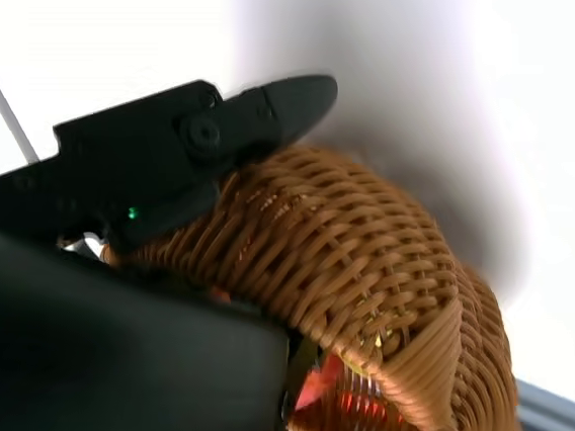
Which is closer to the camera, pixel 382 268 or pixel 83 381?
pixel 83 381

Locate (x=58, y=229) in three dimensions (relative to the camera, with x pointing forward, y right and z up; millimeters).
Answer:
(69, -40, -2)

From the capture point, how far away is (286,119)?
0.092m

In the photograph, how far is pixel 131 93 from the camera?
213mm

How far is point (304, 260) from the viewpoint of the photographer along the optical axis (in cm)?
9.7

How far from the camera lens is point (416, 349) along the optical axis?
0.102 meters

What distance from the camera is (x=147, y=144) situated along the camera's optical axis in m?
0.076

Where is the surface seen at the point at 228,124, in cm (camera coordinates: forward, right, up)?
(8.4, -1.2, 1.9)

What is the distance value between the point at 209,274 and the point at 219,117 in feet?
0.126

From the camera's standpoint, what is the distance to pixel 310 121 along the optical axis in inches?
3.84

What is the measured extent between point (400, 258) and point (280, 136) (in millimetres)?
45

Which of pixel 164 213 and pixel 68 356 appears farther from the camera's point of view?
pixel 164 213

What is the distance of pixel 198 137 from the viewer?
0.080 metres

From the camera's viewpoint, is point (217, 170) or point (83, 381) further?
point (217, 170)

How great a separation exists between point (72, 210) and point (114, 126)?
1.7 centimetres

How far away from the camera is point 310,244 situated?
0.098 meters

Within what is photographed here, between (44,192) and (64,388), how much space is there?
0.033 m

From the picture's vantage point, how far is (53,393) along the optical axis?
0.055 meters

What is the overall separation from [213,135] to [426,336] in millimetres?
74

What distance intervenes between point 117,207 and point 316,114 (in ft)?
0.170

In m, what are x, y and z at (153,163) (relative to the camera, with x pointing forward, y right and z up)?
(0.076, -0.026, 0.010)
